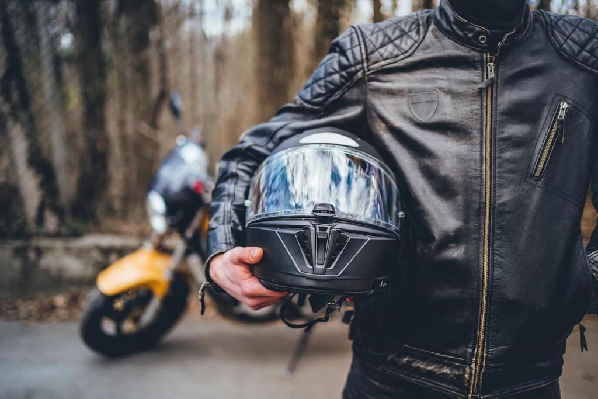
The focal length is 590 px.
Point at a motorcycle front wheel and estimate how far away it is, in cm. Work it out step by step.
Pixel: (130, 319)
Edges: (81, 336), (187, 298)
Size in the image = √((187 - 81)² + (336 - 298)²) = 113 px
True size ≈ 43.7 cm
Distance = focal length × true size / size in the image = 590 × 43.7 / 113 = 228.2 cm
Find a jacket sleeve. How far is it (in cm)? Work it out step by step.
Pixel: (289, 121)
Edges: (206, 263), (360, 49)
Size in the image = √((360 - 206)² + (263 - 49)²) = 264 px
True size ≈ 49.3 cm
Distance = focal length × true size / size in the image = 590 × 49.3 / 264 = 110.2 cm
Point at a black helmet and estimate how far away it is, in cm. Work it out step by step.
Pixel: (324, 215)
Edges: (314, 129), (333, 294)
Size in the image = √((333 - 314)² + (294 - 129)²) = 166 px
True size ≈ 28.4 cm
Distance = focal length × true size / size in the image = 590 × 28.4 / 166 = 100.9 cm
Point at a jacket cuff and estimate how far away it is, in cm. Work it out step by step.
Pixel: (207, 273)
Edges: (212, 254), (214, 290)
Size in the image = √((214 - 212)² + (290 - 254)²) = 36 px
True size ≈ 6.6 cm
Distance = focal length × true size / size in the image = 590 × 6.6 / 36 = 108.2 cm
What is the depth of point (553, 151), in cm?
98.3
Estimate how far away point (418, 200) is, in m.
1.030
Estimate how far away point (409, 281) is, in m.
1.036
